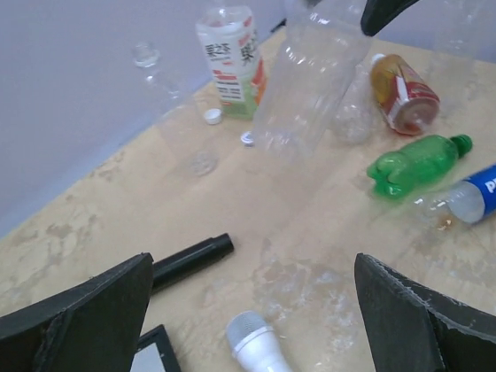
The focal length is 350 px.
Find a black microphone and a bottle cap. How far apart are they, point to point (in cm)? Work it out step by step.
Black microphone: at (175, 267), depth ≈ 42.8 cm
Bottle cap: at (213, 115), depth ≈ 64.0 cm
Offset in the image plane ≈ 24.4 cm
Depth offset = 64.0 − 42.8 = 21.2 cm
Distance = √(offset in the image plane² + depth offset²) = √(24.4² + 21.2²) = 32.3 cm
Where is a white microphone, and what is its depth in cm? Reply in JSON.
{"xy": [252, 341], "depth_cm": 33.7}
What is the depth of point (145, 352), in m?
0.37
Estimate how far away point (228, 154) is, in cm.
58.4
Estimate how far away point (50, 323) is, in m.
0.08
